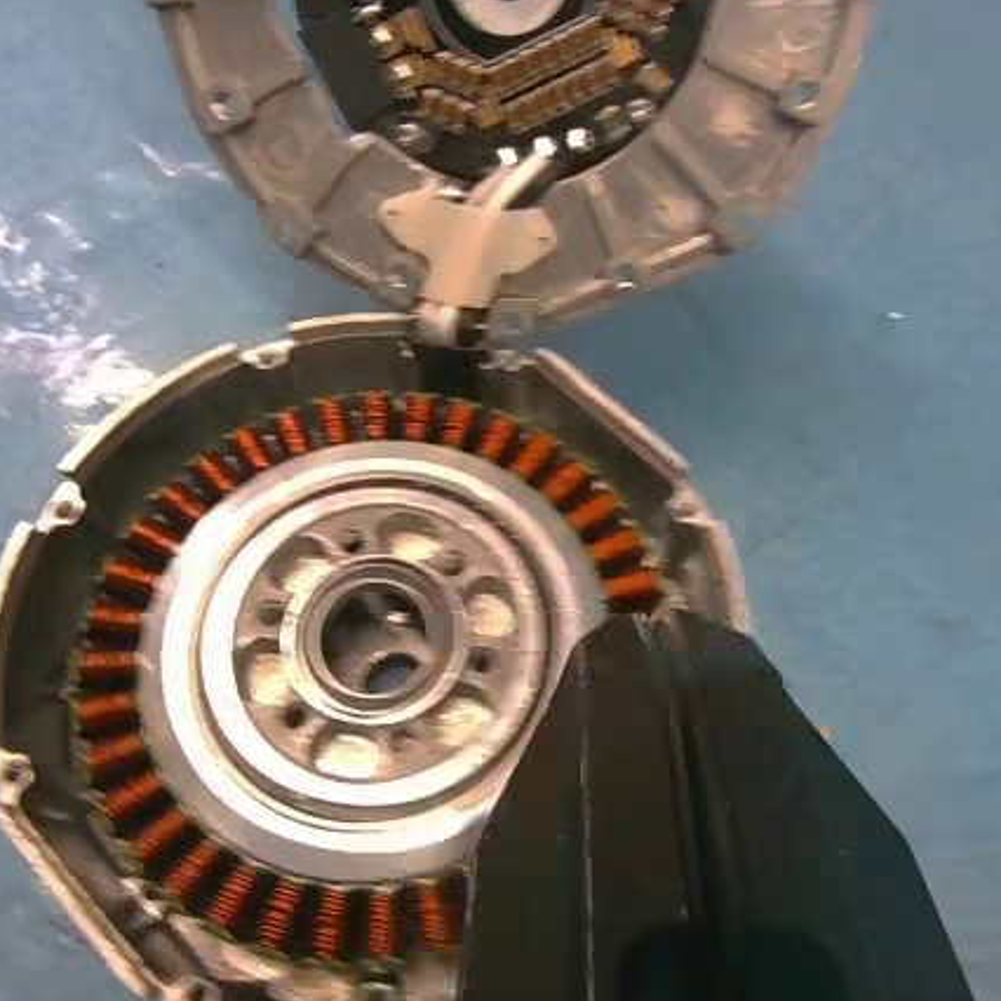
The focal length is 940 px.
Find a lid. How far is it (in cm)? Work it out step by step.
Pixel: (522, 149)
Endpoints: (219, 155), (814, 155)
Span in pixels = 814 − 219 = 595 px
Physical span ≈ 8.3 cm
Distance = focal length × physical span / span in pixels = 940 × 8.3 / 595 = 13.1 cm
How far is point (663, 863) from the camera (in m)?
0.064
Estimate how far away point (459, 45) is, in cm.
12.9
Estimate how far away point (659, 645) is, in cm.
8.3
